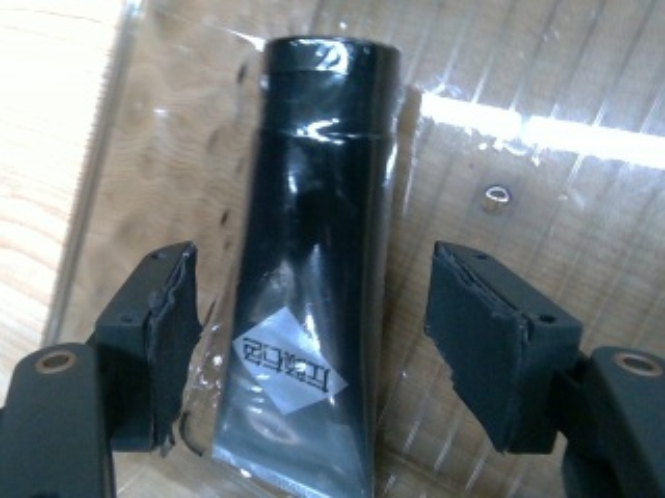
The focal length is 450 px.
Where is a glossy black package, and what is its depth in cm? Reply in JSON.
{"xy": [298, 409], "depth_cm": 12.2}
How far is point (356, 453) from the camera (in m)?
0.112
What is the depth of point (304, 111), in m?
0.112
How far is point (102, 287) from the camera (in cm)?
19.7
